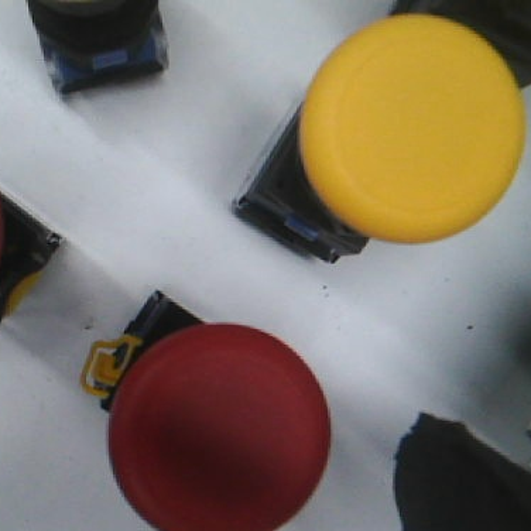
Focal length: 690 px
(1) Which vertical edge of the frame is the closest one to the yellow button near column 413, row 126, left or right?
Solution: Right.
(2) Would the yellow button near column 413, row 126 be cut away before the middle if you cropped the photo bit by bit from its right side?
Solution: Yes.
